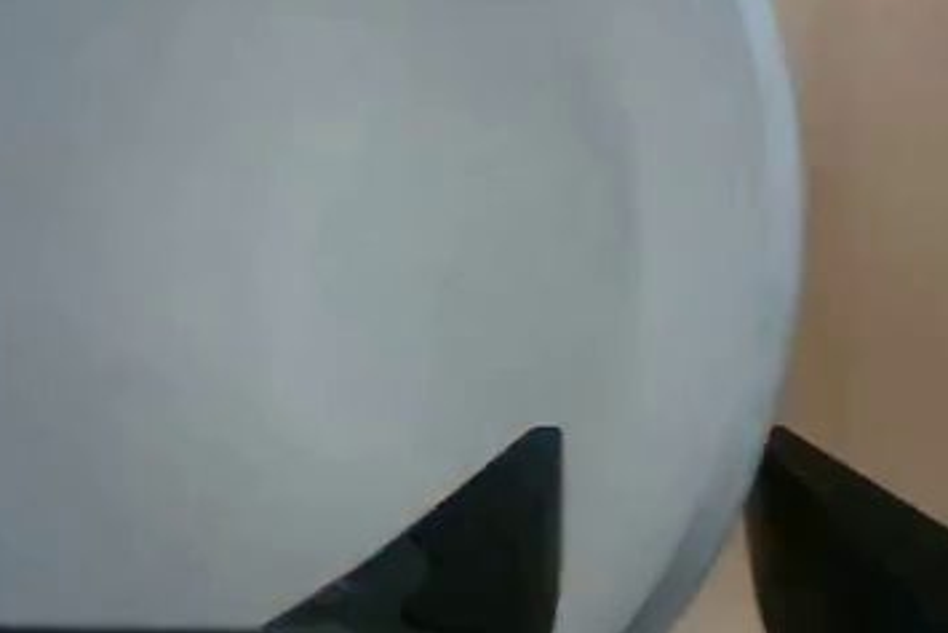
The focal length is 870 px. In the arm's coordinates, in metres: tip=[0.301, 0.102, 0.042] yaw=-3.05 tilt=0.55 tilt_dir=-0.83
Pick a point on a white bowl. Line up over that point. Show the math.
White bowl: pixel (313, 198)
Spot straight below the gripper: (732, 437)
Offset right in the picture ≈ -0.075 m
Offset up in the picture ≈ 0.045 m
Picture right, in the arm's axes = (cos(yaw), sin(yaw)) = (cos(-3.05), sin(-3.05)) = (-0.996, -0.091)
Picture up, in the arm's axes = (-sin(yaw), cos(yaw)) = (0.091, -0.996)
Move = offset right · picture right + offset up · picture up = -0.075 · (-0.996, -0.091) + 0.045 · (0.091, -0.996) = (0.079, -0.038) m
Target = tip + move = (0.301, 0.102) + (0.079, -0.038) = (0.380, 0.064) m
Distance to move = √(0.079² + (-0.038)²) = 0.088 m
Lined up to begin with (within 0.02 m)? 0.088 ≥ 0.02, so no
